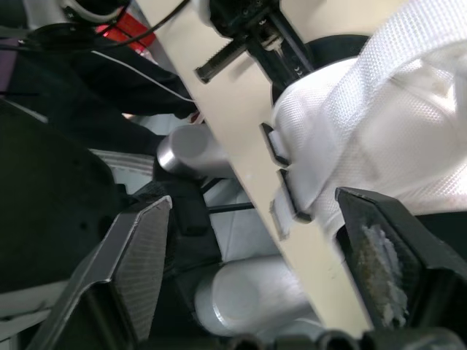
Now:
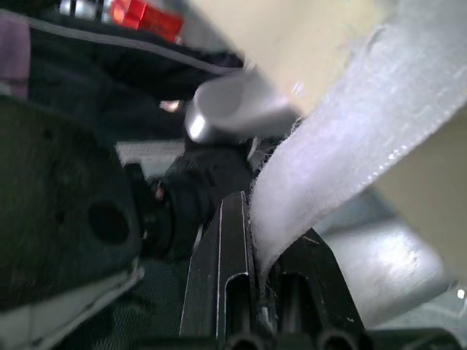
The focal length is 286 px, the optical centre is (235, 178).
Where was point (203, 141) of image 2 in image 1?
[171, 171]
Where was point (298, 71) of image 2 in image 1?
[244, 168]
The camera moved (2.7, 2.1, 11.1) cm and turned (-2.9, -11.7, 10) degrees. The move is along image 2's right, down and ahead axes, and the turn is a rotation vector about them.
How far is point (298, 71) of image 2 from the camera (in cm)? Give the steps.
In image 1: (244, 168)
Lens distortion: small
Without the rotation = (244, 168) rotated by (2.9, 11.7, -10) degrees = (300, 146)
Disparity in y = 146 - 71 = 75 px
Pixels from centre = 146 - 178 = -32 px
Depth = (focal length * move down - pixels from centre * move ahead) / disparity = (286 * 2.1 - (-32) * 11.1) / 75 = (600.6 - (-355.2)) / 75 = 955.8 / 75 = 12.7 cm
